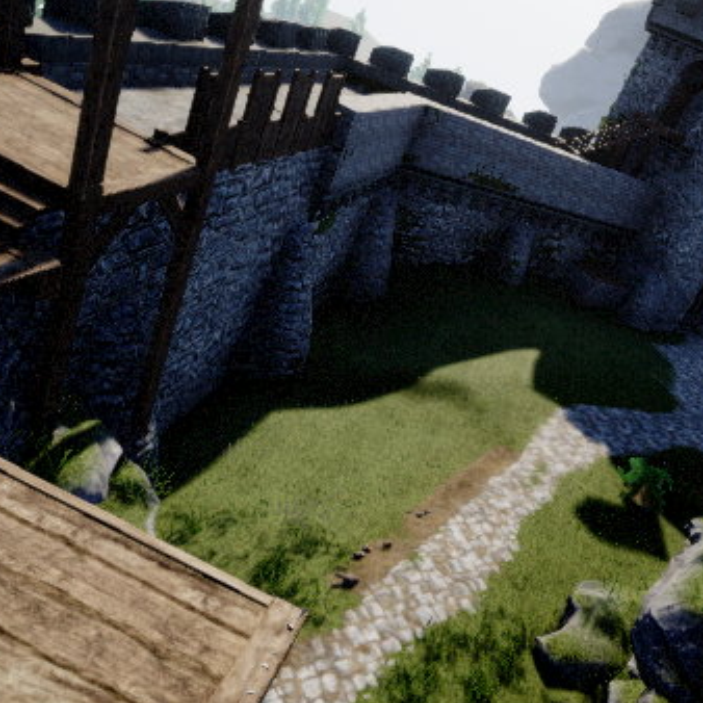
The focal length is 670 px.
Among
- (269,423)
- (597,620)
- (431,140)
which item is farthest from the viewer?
(431,140)

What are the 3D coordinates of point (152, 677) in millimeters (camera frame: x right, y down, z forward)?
(-1358, 2319, 5024)

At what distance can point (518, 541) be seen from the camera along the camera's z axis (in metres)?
16.3

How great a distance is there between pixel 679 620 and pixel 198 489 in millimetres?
11400

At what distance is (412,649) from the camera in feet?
41.5

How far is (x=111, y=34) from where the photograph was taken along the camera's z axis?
8.51 m

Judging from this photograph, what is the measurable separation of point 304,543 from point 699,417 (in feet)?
65.5

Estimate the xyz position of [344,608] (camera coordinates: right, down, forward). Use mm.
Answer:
(-49, 5056, 13232)

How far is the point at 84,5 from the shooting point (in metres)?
15.6

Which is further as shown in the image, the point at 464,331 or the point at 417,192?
the point at 417,192

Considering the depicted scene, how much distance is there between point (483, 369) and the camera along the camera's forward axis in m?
25.2

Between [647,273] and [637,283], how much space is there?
83 cm

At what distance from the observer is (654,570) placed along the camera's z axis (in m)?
16.8

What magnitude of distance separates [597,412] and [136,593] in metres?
21.5

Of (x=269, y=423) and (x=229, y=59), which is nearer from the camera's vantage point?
(x=229, y=59)

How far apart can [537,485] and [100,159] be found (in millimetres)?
14165

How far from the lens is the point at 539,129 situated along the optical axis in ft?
114

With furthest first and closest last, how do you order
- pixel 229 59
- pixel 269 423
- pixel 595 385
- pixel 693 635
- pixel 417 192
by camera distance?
pixel 417 192 → pixel 595 385 → pixel 269 423 → pixel 229 59 → pixel 693 635

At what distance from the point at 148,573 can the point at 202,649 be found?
0.82 m

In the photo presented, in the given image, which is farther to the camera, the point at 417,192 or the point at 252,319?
the point at 417,192

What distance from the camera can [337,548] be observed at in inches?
607

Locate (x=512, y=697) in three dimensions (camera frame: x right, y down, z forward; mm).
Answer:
(3141, 6671, 12353)

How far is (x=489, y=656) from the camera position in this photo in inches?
513
